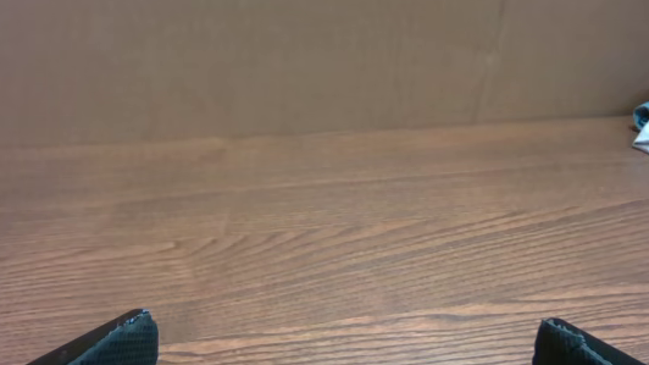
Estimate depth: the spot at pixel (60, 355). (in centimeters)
Roughly 7.1 cm from the viewpoint.

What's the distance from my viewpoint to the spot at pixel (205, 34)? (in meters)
The spot at pixel (205, 34) sits about 0.529 m away.

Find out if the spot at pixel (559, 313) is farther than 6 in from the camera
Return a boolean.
true

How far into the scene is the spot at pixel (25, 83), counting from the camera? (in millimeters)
It's about 535 mm away.

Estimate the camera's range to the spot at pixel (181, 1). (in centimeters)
About 50.4 cm from the camera.

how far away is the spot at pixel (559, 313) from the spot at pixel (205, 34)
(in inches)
Around 19.9 in.

